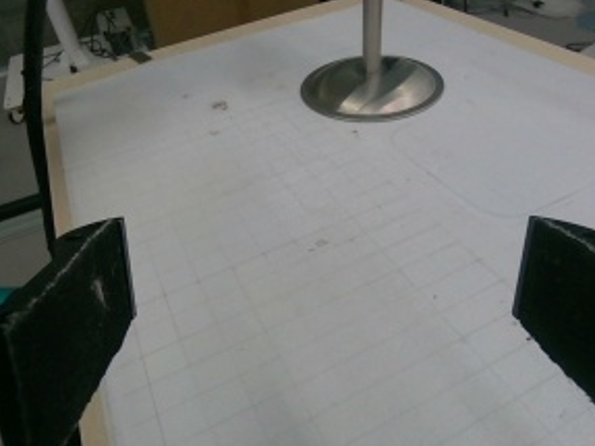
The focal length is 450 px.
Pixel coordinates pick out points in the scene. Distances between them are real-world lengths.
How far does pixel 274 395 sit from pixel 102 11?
273.2cm

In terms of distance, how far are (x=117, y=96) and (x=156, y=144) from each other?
0.148 m

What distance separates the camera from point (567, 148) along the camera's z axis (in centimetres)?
37.0

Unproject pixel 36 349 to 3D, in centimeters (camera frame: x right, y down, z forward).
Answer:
(-3.7, 1.8, 6.2)

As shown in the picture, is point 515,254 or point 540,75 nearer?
point 515,254

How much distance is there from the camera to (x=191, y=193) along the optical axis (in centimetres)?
37.2

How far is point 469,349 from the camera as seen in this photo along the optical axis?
0.244m

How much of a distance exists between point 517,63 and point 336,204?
11.82 inches

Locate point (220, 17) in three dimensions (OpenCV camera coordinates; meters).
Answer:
(-0.343, -0.914, 1.982)

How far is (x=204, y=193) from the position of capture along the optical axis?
0.371 metres

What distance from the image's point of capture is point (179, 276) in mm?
302

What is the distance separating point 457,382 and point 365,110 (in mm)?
279

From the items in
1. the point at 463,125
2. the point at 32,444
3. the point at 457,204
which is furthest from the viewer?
the point at 463,125

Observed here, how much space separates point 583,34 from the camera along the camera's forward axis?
2.198 m

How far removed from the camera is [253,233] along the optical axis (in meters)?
0.329

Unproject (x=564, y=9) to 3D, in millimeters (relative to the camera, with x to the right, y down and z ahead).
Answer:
(1399, -1122, 2415)

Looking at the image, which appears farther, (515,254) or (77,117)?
(77,117)

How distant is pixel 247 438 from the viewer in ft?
0.715

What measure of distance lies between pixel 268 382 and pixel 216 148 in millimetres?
248

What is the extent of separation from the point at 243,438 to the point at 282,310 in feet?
0.257

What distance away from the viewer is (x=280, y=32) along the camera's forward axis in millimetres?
644

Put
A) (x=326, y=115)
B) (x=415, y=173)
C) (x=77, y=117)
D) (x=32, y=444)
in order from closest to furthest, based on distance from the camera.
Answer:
(x=32, y=444) → (x=415, y=173) → (x=326, y=115) → (x=77, y=117)

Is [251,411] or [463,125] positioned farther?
[463,125]
